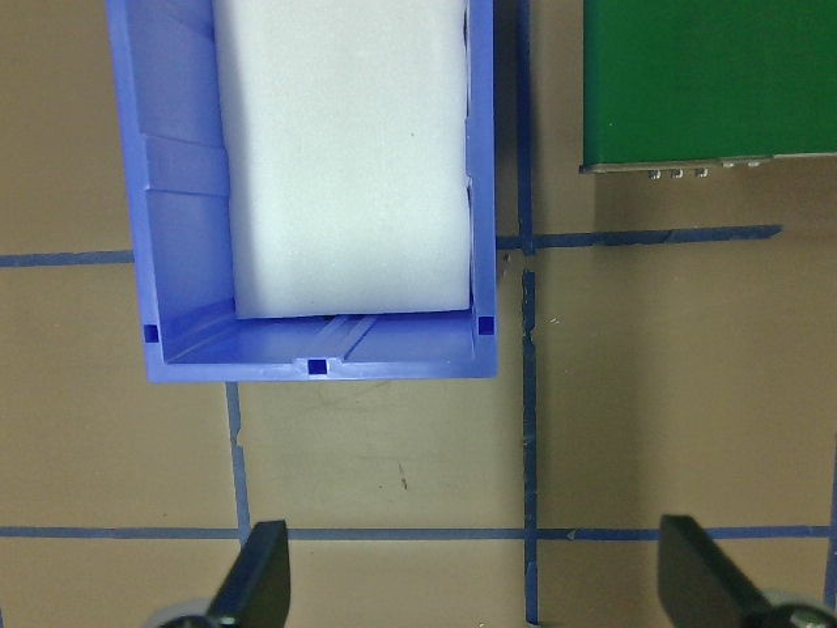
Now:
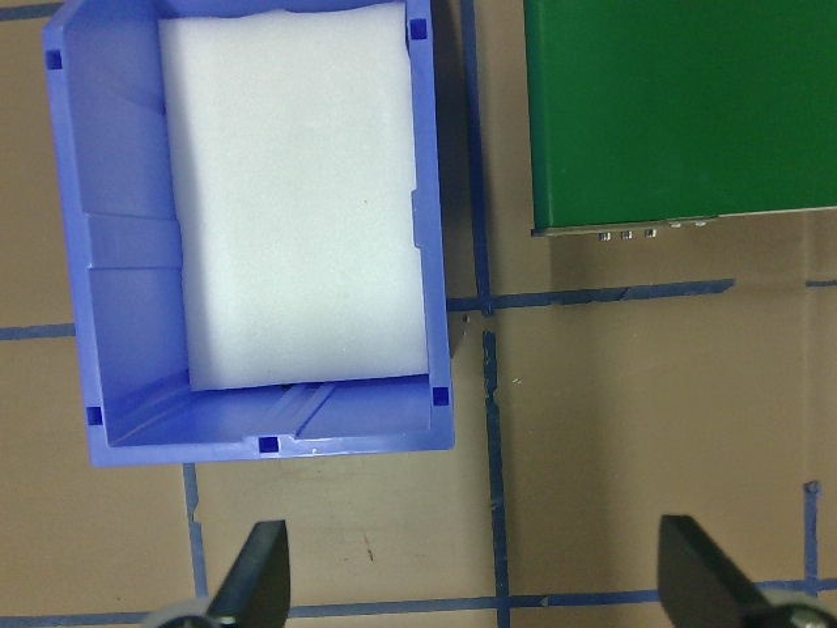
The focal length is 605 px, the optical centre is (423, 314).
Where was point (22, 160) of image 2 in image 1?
[72, 86]
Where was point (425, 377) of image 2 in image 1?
[466, 312]
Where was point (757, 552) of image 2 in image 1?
[785, 497]
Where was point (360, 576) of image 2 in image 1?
[394, 503]
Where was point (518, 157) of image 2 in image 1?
[568, 93]
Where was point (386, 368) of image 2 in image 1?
[427, 302]
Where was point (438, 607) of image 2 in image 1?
[468, 535]
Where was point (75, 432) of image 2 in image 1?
[125, 355]
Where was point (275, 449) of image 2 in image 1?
[323, 371]
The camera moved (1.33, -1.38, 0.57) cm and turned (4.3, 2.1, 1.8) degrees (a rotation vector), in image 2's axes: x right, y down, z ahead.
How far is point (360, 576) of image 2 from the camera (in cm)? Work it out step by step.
Same point in image 1: (394, 503)
Lens distortion: small
With the camera's turn undone = (394, 503) rotated by (-4.3, -2.1, -1.8) degrees = (377, 556)
Parallax in y = 556 - 576 = -20 px
Pixels from centre = 556 - 314 = 242 px
Depth = (focal length * move down - pixels from centre * move ahead) / parallax = (605 * (-1.38) - 242 * 0.57) / (-20) = (-834.9 - 137.94) / (-20) = -972.84 / (-20) = 48.6 cm
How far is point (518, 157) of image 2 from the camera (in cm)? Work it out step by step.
Same point in image 1: (568, 93)
Lens distortion: small
With the camera's turn undone = (568, 93) rotated by (-4.3, -2.1, -1.8) degrees = (535, 141)
Parallax in x = 535 - 518 = 17 px
Pixels from centre = 535 - 423 = 112 px
Depth = (focal length * move right - pixels from centre * move ahead) / parallax = (605 * 1.33 - 112 * 0.57) / 17 = (804.65 - 63.84) / 17 = 740.81 / 17 = 43.6 cm
